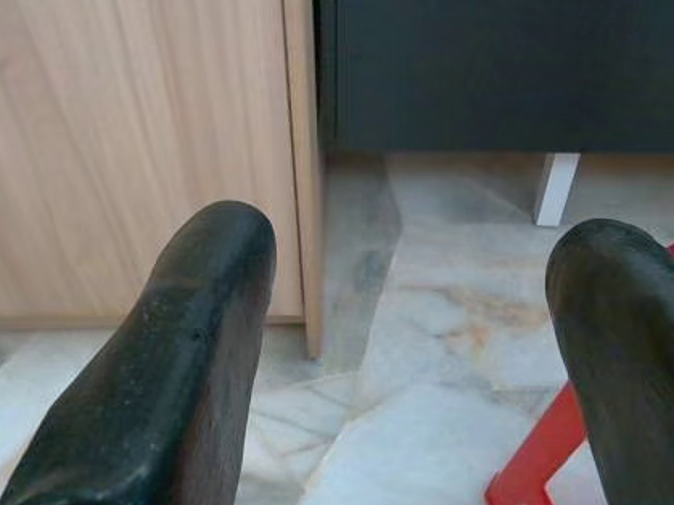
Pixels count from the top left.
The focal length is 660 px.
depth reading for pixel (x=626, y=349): 3.1 inches
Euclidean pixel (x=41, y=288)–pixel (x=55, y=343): 5.6 inches
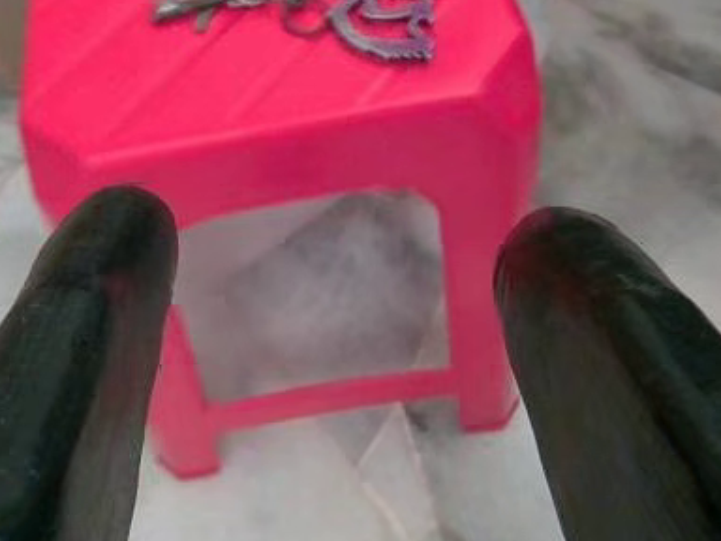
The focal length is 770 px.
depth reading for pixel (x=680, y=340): 2.8 inches
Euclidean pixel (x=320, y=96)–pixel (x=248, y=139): 1.6 inches
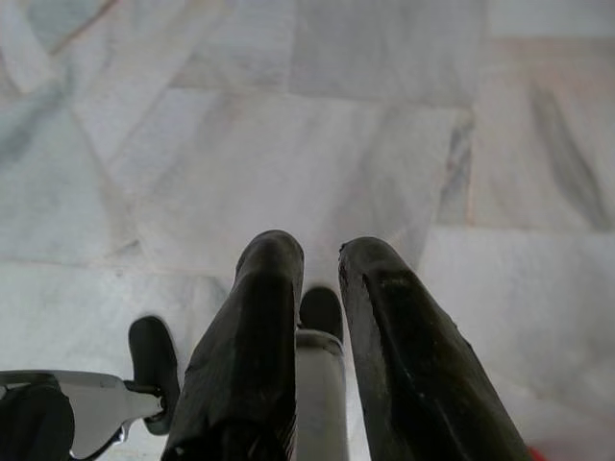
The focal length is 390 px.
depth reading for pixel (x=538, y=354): 24.6 inches
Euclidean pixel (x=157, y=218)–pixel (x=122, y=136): 6.5 inches
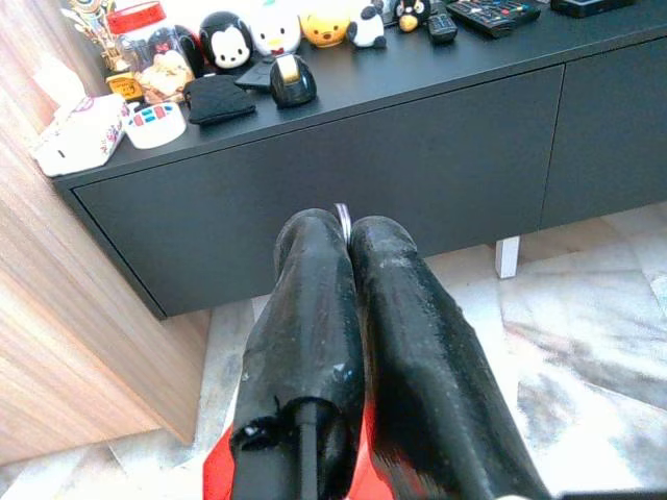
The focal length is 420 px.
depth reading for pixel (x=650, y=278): 36.7 inches
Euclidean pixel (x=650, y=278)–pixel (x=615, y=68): 21.4 inches
